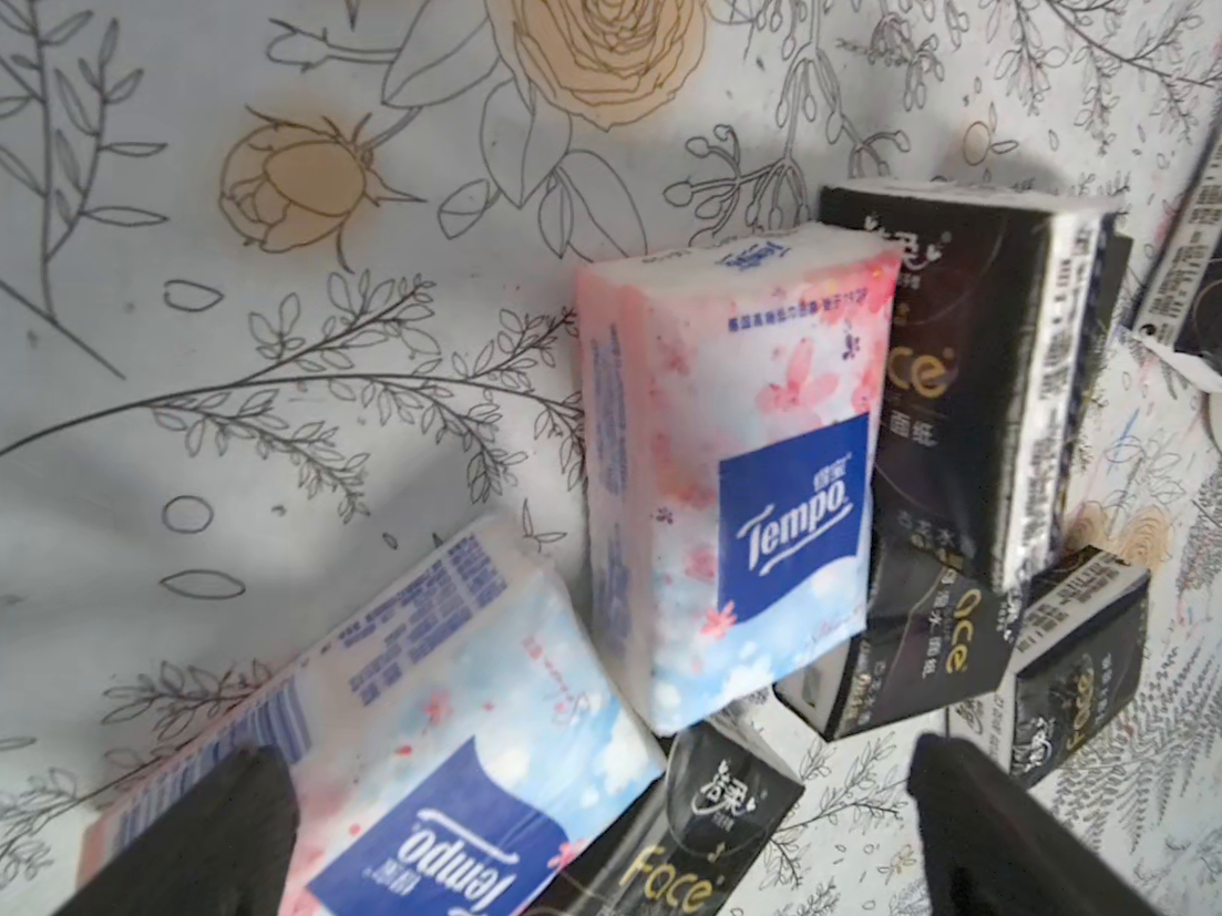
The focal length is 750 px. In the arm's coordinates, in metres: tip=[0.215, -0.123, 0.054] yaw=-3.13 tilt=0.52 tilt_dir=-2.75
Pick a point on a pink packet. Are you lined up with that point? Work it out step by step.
Pink packet: pixel (465, 784)
Going straight down, the gripper lands at: (525, 677)
Gap right in the picture ≈ -0.011 m
Gap up in the picture ≈ -0.012 m
Picture right, in the arm's axes = (cos(yaw), sin(yaw)) = (cos(-3.13), sin(-3.13)) = (-1.000, -0.012)
Picture up, in the arm's axes = (-sin(yaw), cos(yaw)) = (0.012, -1.000)
Move = gap right × picture right + gap up × picture up = -0.011 × (-1.000, -0.012) + (-0.012) × (0.012, -1.000) = (0.011, 0.012) m
Target = tip + move = (0.215, -0.123) + (0.011, 0.012) = (0.226, -0.111) m
Length of the move = √(0.011² + 0.012²) = 0.016 m
Lined up (within 0.02 m)? 0.016 < 0.02, so yes
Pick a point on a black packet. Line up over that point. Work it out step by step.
Black packet: pixel (661, 880)
Going straight down, the gripper lands at: (525, 677)
Gap right in the picture ≈ 0.028 m
Gap up in the picture ≈ -0.057 m
Picture right, in the arm's axes = (cos(yaw), sin(yaw)) = (cos(-3.13), sin(-3.13)) = (-1.000, -0.012)
Picture up, in the arm's axes = (-sin(yaw), cos(yaw)) = (0.012, -1.000)
Move = gap right × picture right + gap up × picture up = 0.028 × (-1.000, -0.012) + (-0.057) × (0.012, -1.000) = (-0.029, 0.057) m
Target = tip + move = (0.215, -0.123) + (-0.029, 0.057) = (0.186, -0.066) m
Length of the move = √((-0.029)² + 0.057²) = 0.064 m
Lined up to begin with (within 0.02 m)? 0.064 ≥ 0.02, so no
